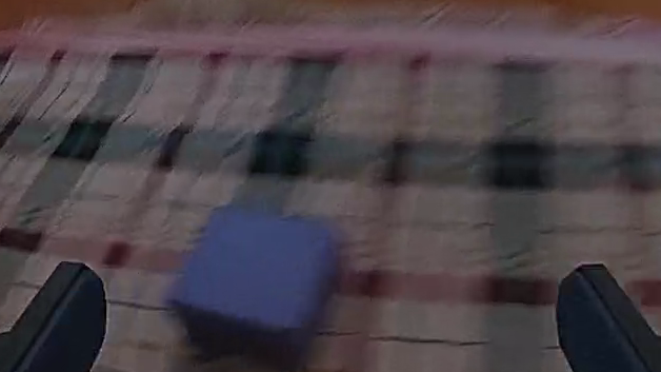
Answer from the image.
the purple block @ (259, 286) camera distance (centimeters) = 16
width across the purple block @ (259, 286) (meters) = 0.04
